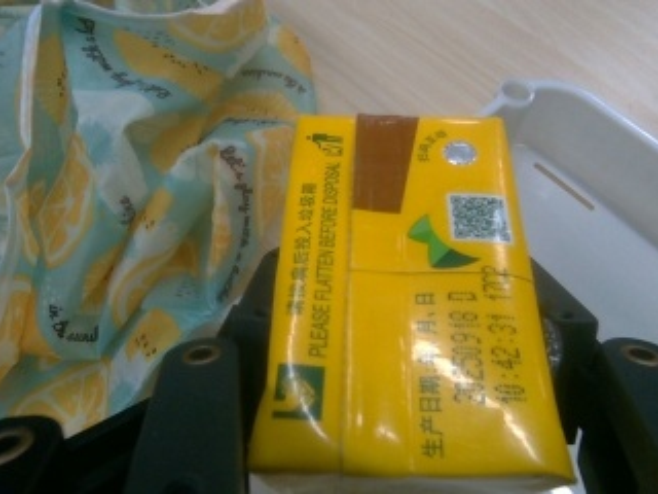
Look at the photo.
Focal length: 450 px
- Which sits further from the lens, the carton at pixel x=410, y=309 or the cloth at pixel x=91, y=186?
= cloth
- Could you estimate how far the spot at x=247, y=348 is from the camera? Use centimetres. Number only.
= 7.5
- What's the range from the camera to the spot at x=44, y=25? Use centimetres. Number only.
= 15.6
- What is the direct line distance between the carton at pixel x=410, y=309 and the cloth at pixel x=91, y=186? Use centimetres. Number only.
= 12.2
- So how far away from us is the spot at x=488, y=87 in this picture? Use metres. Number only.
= 0.248
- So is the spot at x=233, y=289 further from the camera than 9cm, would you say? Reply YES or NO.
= YES
